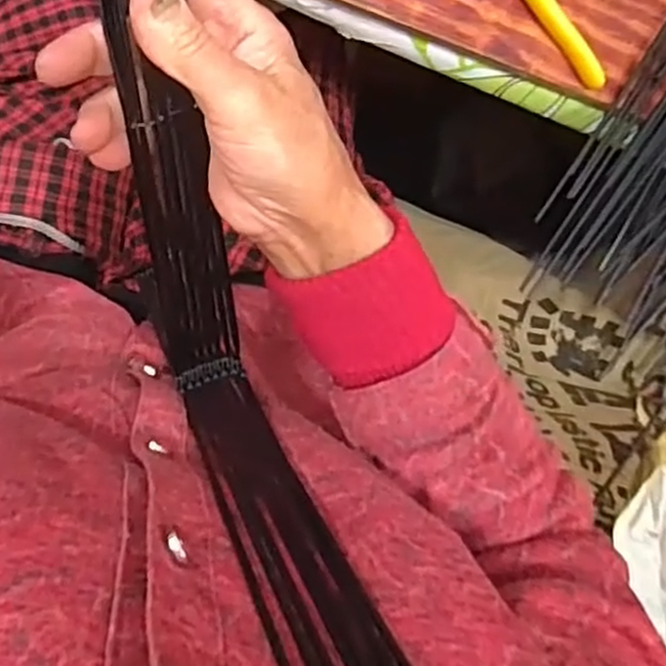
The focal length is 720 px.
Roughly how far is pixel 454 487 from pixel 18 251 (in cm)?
34.6

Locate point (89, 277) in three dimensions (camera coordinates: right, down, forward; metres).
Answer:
(-0.187, -0.044, 0.537)

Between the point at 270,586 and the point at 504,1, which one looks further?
the point at 504,1

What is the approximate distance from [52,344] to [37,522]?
0.211 meters

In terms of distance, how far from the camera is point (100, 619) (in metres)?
0.198

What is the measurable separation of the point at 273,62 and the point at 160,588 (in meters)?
0.186

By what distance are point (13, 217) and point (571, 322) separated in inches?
18.24

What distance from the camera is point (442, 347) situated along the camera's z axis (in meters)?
0.331

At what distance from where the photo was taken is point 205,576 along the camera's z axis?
0.236 metres

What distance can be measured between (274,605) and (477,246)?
2.099 feet

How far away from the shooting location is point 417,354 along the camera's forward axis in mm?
326

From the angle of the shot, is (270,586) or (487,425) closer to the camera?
(270,586)

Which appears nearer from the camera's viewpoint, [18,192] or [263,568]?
[263,568]

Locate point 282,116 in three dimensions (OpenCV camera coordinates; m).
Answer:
(-0.019, -0.081, 0.258)

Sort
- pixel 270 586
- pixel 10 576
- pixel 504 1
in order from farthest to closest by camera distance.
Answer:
pixel 504 1 > pixel 270 586 > pixel 10 576

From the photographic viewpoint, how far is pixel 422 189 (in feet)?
4.099

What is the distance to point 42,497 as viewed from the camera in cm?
22.6

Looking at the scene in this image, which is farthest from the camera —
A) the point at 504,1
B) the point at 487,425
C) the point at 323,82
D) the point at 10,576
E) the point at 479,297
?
the point at 479,297

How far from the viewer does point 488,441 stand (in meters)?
0.353

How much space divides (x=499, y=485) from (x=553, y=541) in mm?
31

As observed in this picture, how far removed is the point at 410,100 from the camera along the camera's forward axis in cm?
122.3

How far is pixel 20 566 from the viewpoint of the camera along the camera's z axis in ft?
0.653

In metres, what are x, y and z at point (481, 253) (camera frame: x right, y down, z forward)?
(0.159, -0.093, 0.805)
